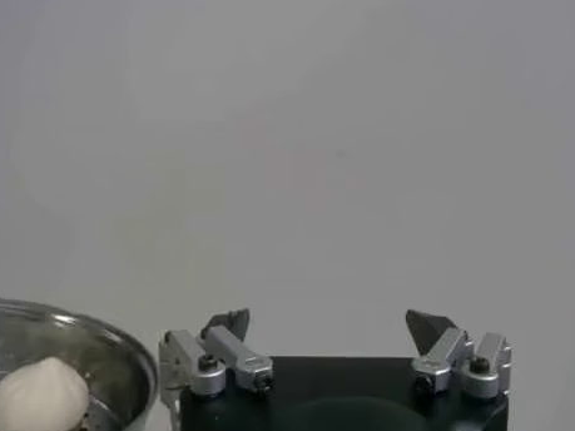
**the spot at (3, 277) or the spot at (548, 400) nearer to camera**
The closer one is the spot at (548, 400).

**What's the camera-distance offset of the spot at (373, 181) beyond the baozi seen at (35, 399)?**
I'd say 115 mm.

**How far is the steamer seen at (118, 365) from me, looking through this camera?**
Maybe 391 mm.

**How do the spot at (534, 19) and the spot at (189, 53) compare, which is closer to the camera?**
The closer one is the spot at (534, 19).

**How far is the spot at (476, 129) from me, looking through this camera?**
Roughly 415 mm.

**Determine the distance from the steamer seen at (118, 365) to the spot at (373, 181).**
The distance is about 320 mm.

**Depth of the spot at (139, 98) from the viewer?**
About 639 mm from the camera.

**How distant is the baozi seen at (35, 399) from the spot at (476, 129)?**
My estimate is 474 mm.

